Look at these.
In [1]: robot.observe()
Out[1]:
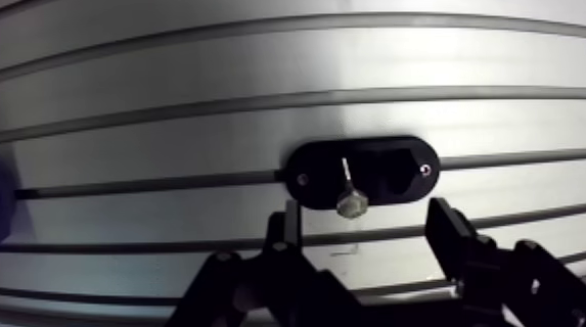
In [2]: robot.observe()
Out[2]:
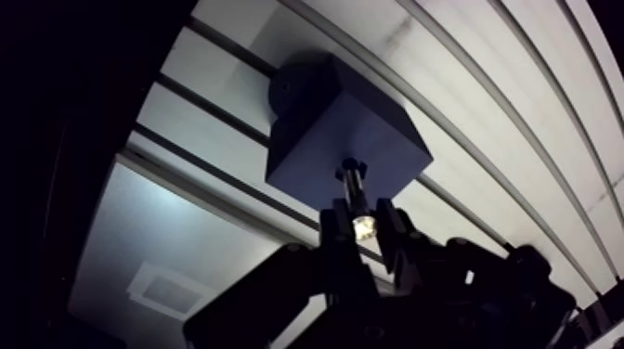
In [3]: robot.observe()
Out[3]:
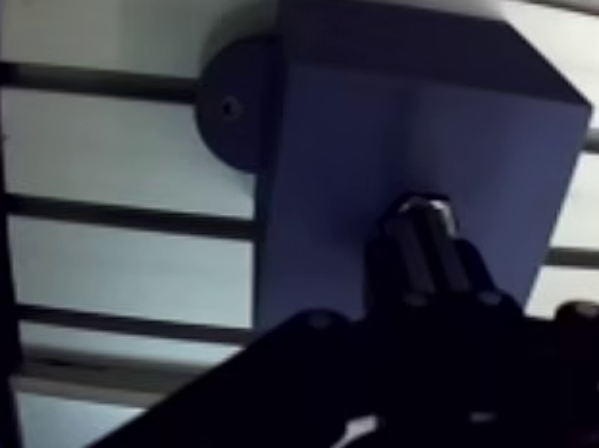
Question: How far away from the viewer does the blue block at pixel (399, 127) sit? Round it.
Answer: 17 cm

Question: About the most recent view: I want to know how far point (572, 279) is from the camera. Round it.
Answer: 29 cm

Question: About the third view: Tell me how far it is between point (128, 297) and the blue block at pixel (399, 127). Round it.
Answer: 15 cm

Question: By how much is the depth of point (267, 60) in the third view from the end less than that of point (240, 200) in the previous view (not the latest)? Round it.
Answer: 7 cm

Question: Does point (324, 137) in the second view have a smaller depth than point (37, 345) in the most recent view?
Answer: yes

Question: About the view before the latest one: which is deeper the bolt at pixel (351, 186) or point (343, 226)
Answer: the bolt at pixel (351, 186)

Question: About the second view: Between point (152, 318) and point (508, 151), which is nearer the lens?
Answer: point (508, 151)

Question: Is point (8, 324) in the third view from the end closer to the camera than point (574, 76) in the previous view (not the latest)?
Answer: no

